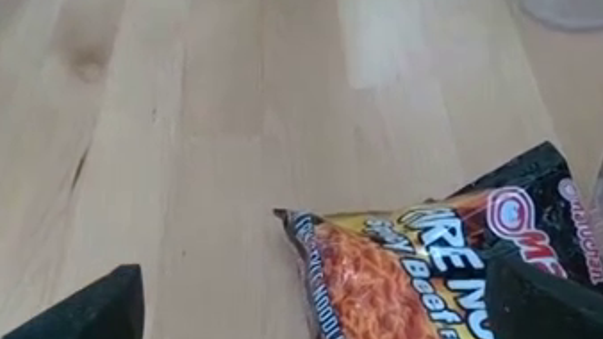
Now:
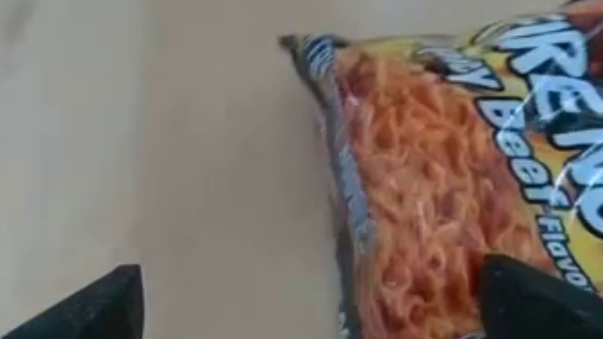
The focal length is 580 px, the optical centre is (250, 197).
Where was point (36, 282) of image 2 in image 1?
out of view
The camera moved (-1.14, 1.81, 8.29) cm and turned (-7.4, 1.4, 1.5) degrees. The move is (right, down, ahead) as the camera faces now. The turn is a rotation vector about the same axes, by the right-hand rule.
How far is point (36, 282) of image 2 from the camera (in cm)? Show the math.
Match in image 1: out of view, so can't triangulate
Depth ≈ 16.2 cm
